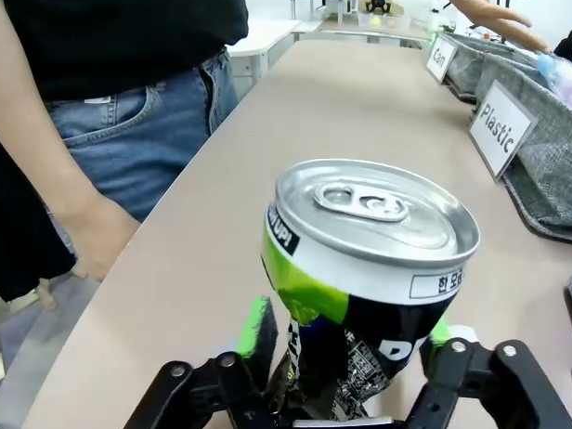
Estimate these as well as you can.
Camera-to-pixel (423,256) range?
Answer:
7.2 cm, roughly.
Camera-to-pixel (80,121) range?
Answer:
32.2 cm, roughly.
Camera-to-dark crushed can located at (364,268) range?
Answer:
7.4 cm, roughly.
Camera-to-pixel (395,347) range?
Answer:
8.3 cm, roughly.
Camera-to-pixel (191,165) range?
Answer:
34.1 cm, roughly.
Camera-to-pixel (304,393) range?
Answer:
10.7 cm, roughly.
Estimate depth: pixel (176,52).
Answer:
Roughly 35.4 cm.
